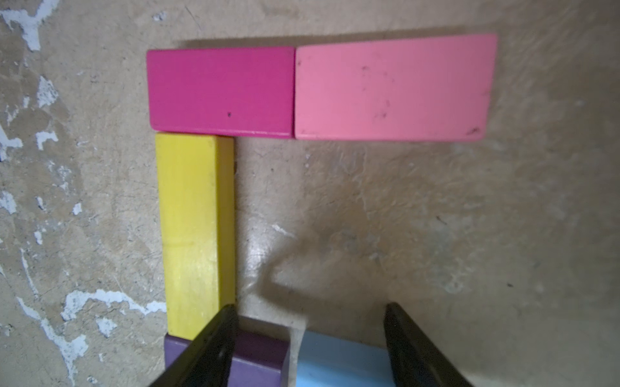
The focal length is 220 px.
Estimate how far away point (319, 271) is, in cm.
10.1
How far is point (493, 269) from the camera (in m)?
0.09
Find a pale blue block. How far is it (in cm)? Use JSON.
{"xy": [334, 362], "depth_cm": 9.4}
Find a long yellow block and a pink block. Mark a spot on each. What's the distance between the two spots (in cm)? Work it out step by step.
Long yellow block: at (194, 159), depth ≈ 8.8 cm
Pink block: at (405, 89), depth ≈ 6.9 cm
Offset in the image plane ≈ 7.8 cm
Depth offset = 8.8 - 6.9 = 1.9 cm
Total distance = √(offset in the image plane² + depth offset²) = √(7.8² + 1.9²) = 8.0 cm
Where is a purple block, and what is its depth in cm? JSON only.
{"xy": [259, 367], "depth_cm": 9.7}
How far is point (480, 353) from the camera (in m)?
0.09
